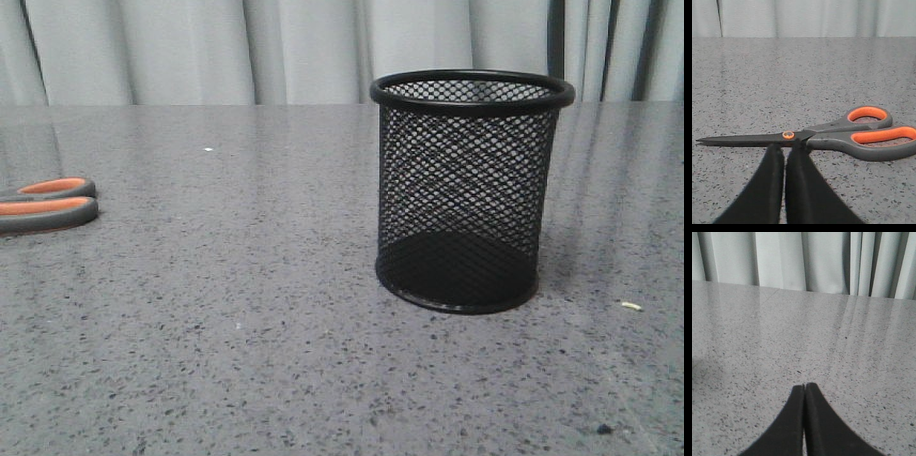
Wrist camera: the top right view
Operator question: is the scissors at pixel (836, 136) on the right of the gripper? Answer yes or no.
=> Yes.
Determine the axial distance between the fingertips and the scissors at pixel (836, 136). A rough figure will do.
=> ~0.15 m.
